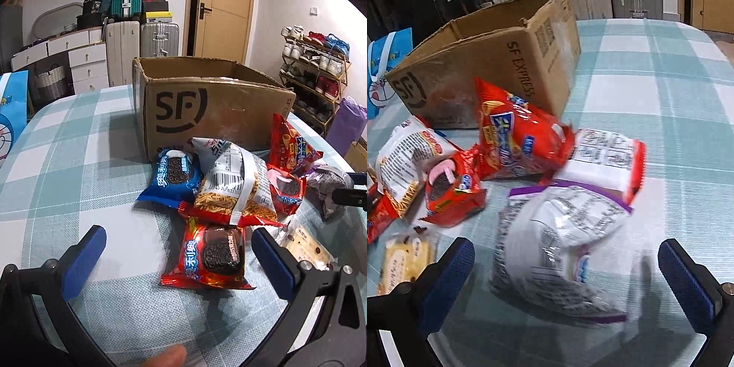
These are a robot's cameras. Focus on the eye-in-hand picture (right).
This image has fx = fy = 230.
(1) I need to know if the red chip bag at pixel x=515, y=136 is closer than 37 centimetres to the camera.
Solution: Yep.
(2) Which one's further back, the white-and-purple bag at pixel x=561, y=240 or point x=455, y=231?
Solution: Point x=455, y=231 lies farther out.
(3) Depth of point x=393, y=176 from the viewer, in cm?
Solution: About 19.0 centimetres.
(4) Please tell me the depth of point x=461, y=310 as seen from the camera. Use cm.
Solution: Point x=461, y=310 sits about 15.0 centimetres away.
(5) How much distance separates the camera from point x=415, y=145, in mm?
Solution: 198 millimetres from the camera.
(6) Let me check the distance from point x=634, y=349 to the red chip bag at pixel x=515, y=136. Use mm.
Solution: 169 millimetres
